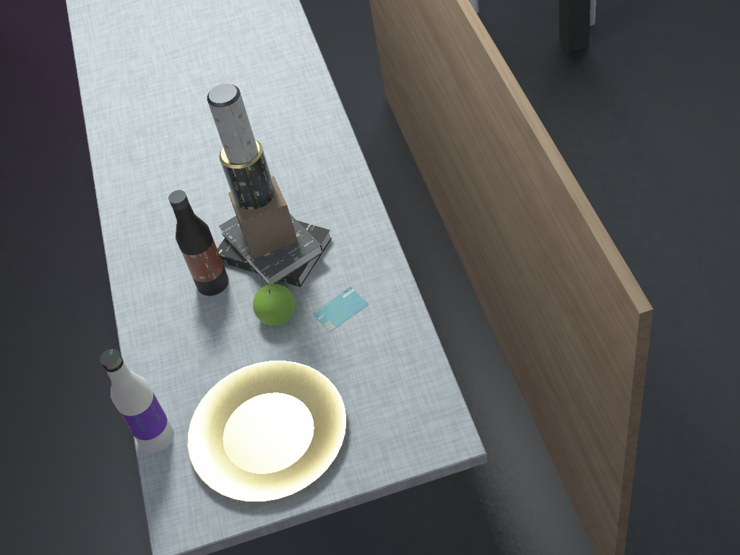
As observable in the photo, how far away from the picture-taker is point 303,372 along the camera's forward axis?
1.730 meters

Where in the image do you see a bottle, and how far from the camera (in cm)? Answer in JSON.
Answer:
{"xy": [198, 247], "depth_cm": 178.2}

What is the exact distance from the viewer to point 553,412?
2.179 meters

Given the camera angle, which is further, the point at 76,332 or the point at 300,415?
the point at 76,332

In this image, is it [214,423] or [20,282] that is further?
[20,282]

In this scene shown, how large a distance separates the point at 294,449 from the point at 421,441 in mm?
203

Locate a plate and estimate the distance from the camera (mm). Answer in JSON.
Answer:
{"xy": [267, 431], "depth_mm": 1682}

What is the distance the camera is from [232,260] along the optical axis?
6.251ft

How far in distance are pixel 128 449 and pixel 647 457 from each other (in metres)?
1.227

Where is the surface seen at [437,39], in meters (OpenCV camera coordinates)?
(0.141, -0.498, 2.176)

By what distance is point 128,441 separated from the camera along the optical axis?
8.361ft

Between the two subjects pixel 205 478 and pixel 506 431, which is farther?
pixel 506 431

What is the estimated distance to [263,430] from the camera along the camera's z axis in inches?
66.30

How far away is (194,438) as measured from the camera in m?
1.679

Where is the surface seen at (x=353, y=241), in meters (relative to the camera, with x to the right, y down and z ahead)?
(-0.031, -0.066, 1.917)

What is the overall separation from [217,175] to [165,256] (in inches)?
8.55

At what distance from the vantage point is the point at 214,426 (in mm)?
1696

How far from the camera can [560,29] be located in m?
3.217

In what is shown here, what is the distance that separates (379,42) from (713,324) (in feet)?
4.023
